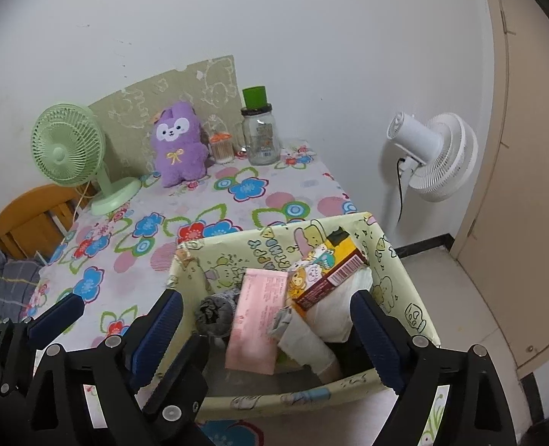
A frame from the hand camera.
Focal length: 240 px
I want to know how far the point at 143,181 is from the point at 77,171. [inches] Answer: 9.2
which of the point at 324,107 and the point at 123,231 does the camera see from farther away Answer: point at 324,107
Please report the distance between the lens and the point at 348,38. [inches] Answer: 19.4
